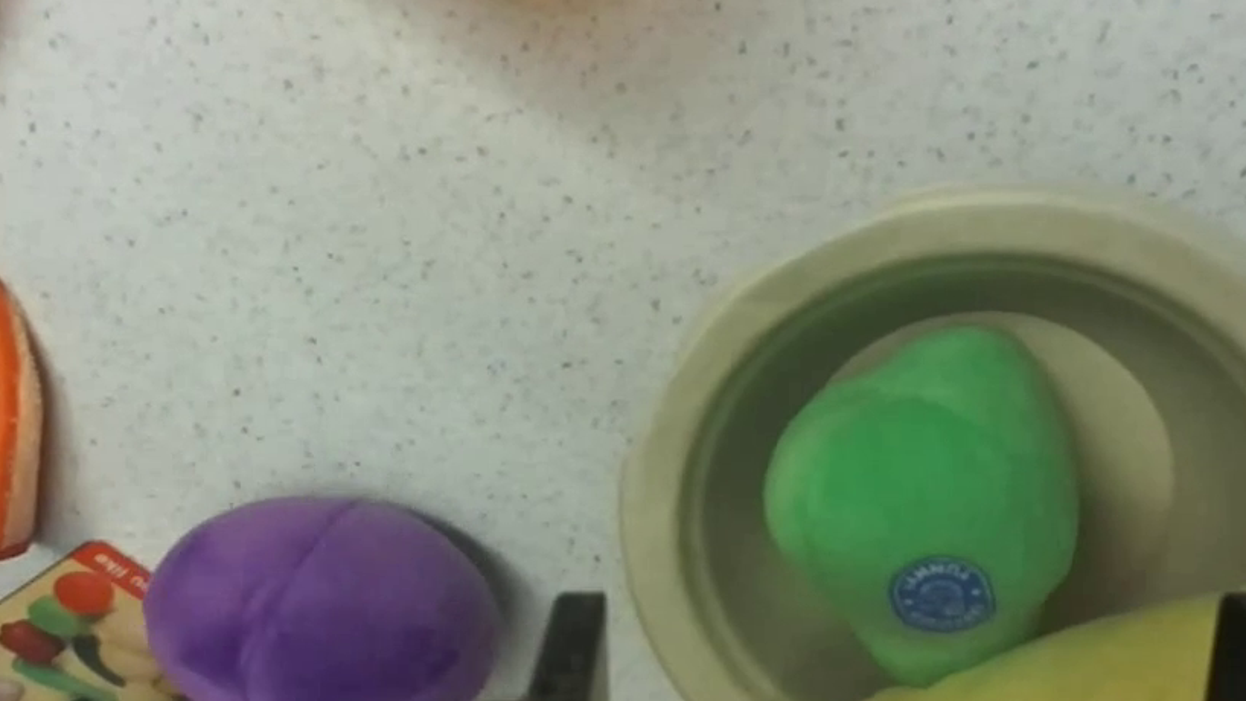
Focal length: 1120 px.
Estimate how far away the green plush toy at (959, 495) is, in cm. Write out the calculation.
Real span ≈ 5.6 cm
Edges: (808, 577), (1067, 437)
Apparent span = sqrt((1067 - 808)^2 + (577 - 437)^2) = 294 px
Depth = focal length * real span / apparent span = 1120 * 5.6 / 294 = 21.3 cm
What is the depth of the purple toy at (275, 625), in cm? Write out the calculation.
Real span ≈ 7.9 cm
Edges: (147, 621), (496, 634)
Apparent span = sqrt((496 - 147)^2 + (634 - 621)^2) = 349 px
Depth = focal length * real span / apparent span = 1120 * 7.9 / 349 = 25.4 cm
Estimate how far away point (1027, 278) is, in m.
0.219
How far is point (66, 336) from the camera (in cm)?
30.7
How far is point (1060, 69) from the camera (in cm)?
22.4
